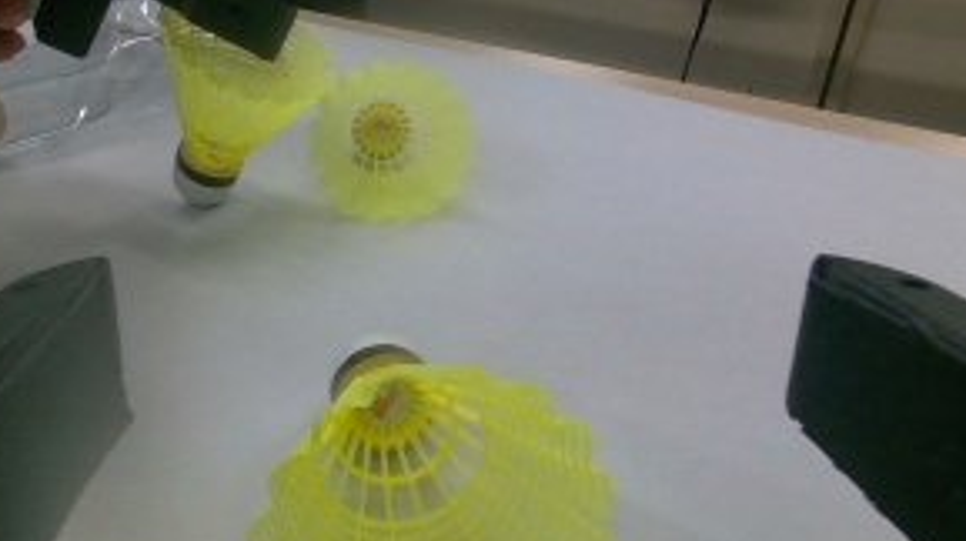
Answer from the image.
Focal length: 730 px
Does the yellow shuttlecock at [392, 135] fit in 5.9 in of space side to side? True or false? True.
